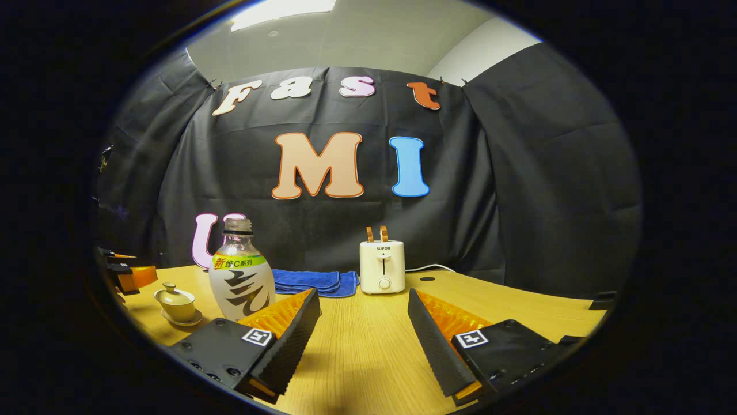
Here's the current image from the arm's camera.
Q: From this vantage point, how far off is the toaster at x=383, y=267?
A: 44.9cm.
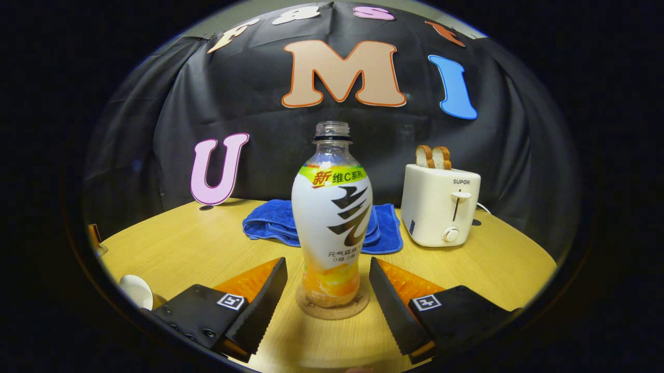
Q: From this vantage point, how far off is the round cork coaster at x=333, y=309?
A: 13.2cm.
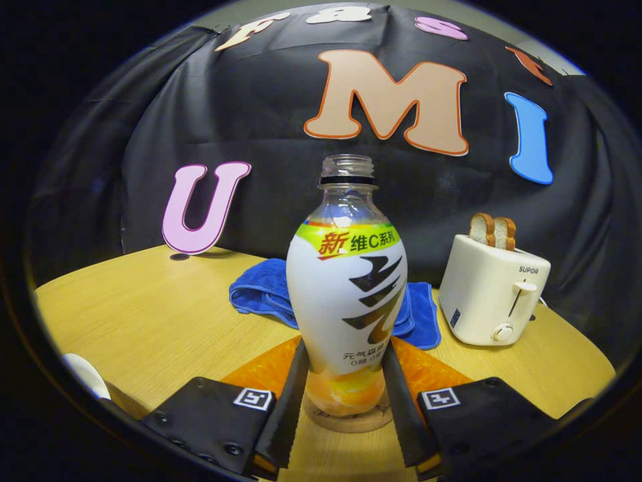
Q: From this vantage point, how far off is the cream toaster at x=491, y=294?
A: 19.9cm.
